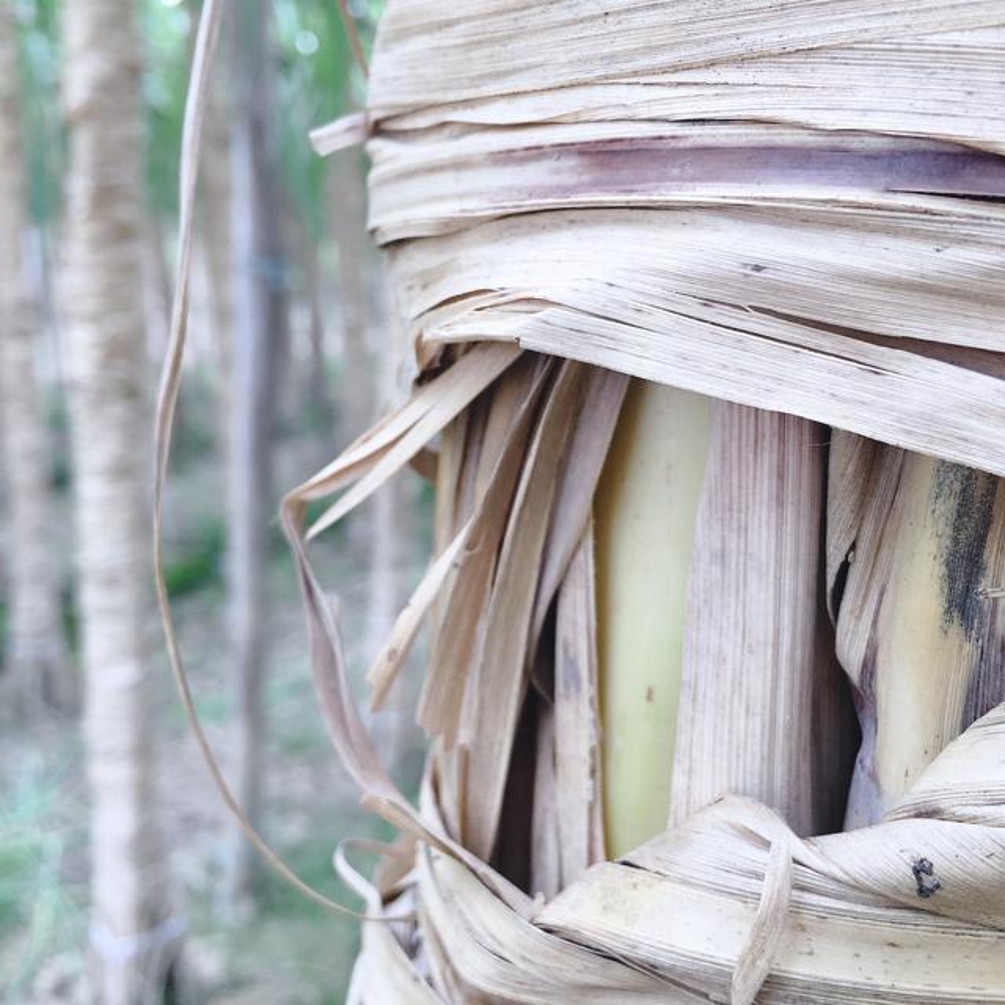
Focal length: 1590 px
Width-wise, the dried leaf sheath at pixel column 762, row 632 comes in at 0.040m.
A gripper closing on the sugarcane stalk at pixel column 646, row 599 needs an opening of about 0.025m.
